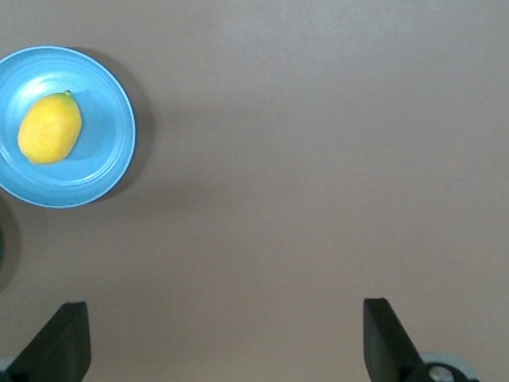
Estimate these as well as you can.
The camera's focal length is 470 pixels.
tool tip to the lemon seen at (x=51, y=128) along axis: 37.1 cm
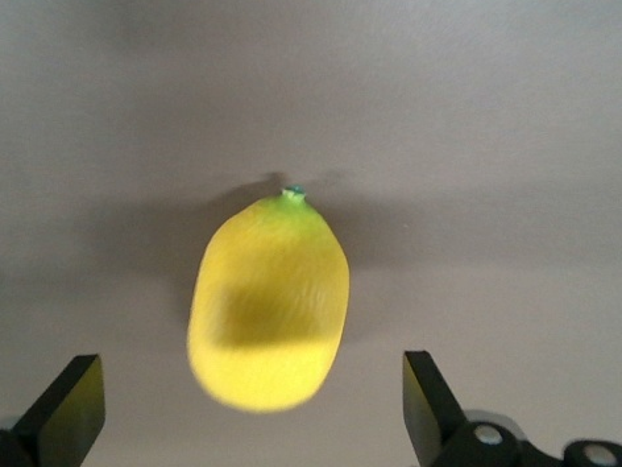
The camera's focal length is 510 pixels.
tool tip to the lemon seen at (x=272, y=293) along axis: 1.9 cm
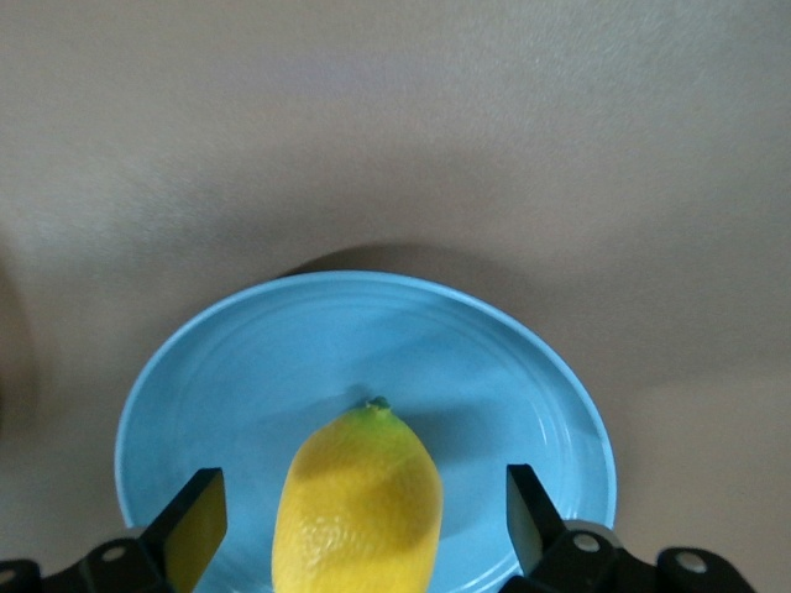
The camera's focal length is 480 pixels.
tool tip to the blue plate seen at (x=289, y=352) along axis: 3.7 cm
